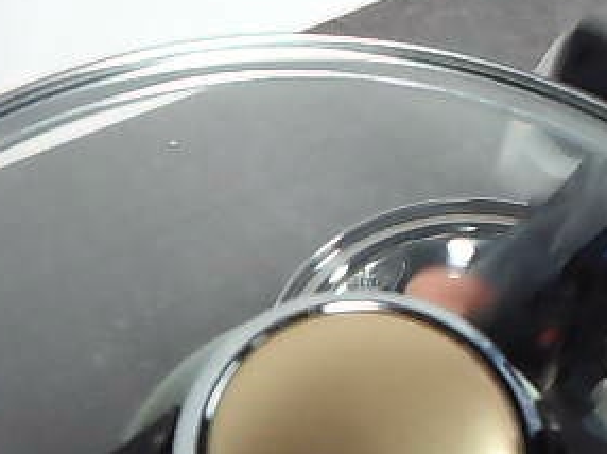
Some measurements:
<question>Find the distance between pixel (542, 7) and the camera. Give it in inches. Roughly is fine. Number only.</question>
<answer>35</answer>
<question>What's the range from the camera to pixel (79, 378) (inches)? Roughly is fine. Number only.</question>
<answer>19</answer>
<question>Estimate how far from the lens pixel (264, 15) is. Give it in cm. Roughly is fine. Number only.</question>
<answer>88</answer>
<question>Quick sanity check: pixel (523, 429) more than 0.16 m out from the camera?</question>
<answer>No.</answer>
